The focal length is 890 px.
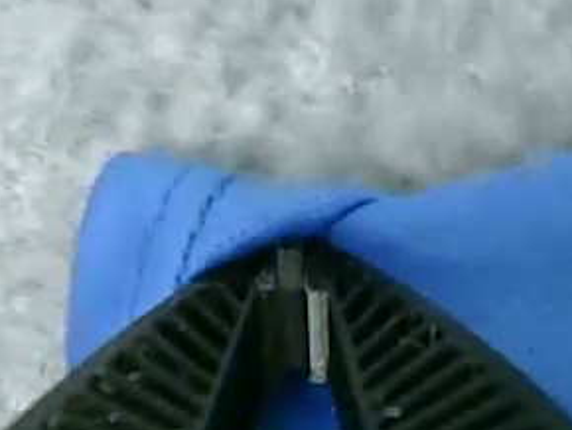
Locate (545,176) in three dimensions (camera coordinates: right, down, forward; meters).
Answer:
(0.034, -0.005, 0.117)

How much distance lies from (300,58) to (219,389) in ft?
0.148

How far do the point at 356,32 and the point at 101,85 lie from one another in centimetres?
3.5

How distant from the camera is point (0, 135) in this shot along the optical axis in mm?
125

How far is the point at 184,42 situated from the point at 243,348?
4.1 cm

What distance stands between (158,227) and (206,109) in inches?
0.68

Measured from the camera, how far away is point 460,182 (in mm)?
120

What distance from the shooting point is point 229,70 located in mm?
121

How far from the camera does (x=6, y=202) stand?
0.127m

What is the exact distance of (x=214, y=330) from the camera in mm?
110

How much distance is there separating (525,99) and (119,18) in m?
0.056

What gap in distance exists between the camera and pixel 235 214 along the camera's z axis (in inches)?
4.55

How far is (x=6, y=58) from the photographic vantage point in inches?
4.84

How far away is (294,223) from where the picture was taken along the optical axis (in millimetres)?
117

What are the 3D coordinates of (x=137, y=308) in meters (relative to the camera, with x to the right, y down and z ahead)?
(-0.019, 0.012, 0.120)

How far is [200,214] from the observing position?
0.381 ft

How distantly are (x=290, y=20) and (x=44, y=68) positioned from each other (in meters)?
0.034

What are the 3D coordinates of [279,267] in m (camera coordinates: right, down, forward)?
(-0.001, 0.007, 0.120)
